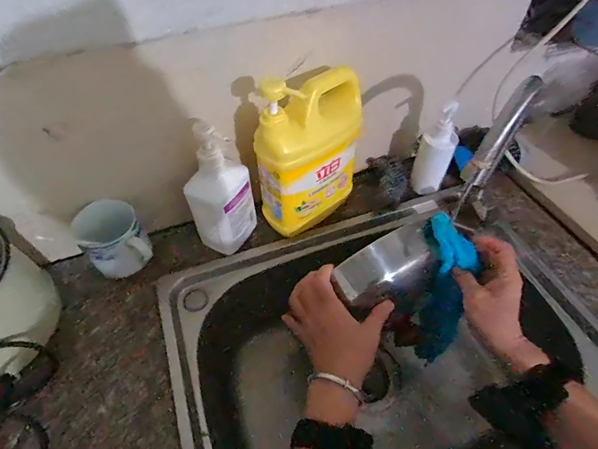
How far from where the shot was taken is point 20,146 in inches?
15.72

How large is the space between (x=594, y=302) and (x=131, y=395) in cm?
60.0

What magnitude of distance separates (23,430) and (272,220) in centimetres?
37.1

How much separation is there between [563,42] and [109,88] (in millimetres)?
702

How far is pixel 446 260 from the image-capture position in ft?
1.468

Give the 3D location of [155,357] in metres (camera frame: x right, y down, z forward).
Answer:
(-0.176, 0.163, 0.446)

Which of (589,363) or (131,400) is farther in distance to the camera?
(589,363)

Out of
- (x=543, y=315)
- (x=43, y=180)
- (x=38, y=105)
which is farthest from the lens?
(x=543, y=315)

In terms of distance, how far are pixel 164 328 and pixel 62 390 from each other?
0.414 ft

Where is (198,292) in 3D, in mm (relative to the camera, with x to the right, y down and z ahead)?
(-144, 96, 519)

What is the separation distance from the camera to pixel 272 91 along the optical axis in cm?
37.5

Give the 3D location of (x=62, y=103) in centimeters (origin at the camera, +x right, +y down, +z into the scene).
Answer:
(-26.0, -13.4, 40.1)

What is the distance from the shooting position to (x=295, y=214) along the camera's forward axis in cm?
50.5

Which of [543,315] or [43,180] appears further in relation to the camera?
[543,315]

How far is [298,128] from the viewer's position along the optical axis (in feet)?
1.398

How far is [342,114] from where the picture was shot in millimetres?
452

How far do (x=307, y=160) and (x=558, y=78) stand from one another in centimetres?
55.5

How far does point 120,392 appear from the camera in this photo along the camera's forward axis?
422 millimetres

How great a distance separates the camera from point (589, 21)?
57.3 centimetres

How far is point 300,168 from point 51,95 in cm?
28.3

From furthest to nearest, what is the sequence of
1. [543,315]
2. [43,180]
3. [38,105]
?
[543,315], [43,180], [38,105]

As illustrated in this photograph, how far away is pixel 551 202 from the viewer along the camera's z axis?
0.585 m
